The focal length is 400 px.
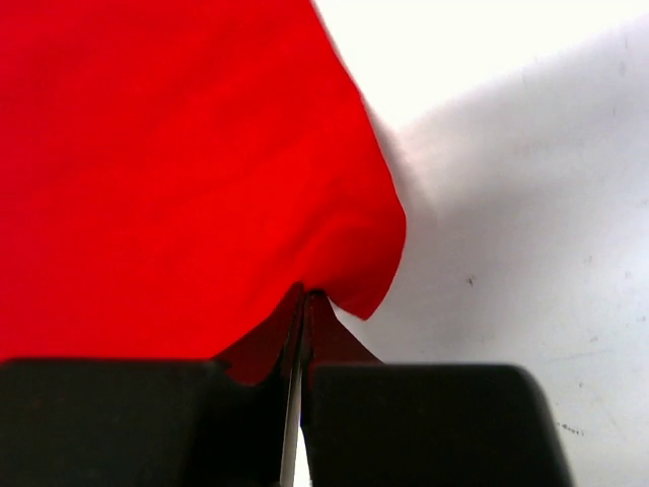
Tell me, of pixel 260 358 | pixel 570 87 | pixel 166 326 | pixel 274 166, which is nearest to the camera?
pixel 260 358

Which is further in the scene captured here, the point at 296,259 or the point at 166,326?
the point at 166,326

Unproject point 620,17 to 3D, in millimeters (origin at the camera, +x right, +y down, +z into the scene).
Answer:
(85, -67, 113)

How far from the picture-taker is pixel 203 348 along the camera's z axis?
0.195m

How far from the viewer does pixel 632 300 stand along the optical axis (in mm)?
143

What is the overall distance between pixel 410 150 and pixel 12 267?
0.209 metres

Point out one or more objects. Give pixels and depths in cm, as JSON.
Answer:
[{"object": "red cloth", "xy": [203, 172], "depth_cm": 16.0}]

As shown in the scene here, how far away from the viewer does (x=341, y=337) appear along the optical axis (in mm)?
93

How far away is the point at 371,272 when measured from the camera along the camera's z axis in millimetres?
156

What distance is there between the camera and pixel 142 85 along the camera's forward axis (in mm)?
152

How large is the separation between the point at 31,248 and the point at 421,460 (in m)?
0.228

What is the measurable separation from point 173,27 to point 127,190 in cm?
7.0

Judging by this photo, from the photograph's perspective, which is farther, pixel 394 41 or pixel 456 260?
pixel 456 260

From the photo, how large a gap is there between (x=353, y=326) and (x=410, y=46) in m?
0.110

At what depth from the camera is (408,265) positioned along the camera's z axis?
6.18 inches

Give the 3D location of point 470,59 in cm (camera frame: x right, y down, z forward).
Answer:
(4.6, -6.1, 12.5)

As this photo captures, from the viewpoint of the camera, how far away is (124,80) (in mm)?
153

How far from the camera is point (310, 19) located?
131 mm
